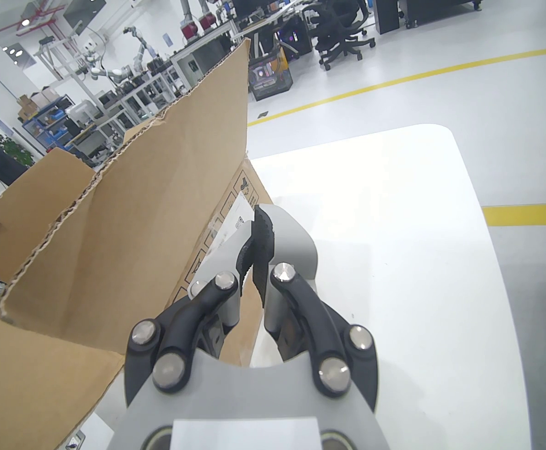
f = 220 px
Q: Depth estimate for the point at (324, 93), please. Measure in m. Tell me briefly.
A: The depth is 2.20m.
Q: Depth estimate for the point at (300, 73), please. Measure in m. Tell me briefly.
A: The depth is 2.83m.
Q: Depth estimate for the point at (276, 113), please. Measure in m. Tell me briefly.
A: The depth is 2.32m.
Q: Depth estimate for the point at (328, 428), please. Measure in m. Tell me briefly.
A: The depth is 0.05m.
Q: Depth estimate for the point at (407, 448), please. Measure in m. Tell me briefly.
A: The depth is 0.15m.
Q: Depth estimate for the point at (116, 24), please. Measure in m. Tell me briefly.
A: The depth is 3.79m.
Q: distance camera the point at (251, 23)
Measure in m. Tell me briefly.
A: That's 2.44m.
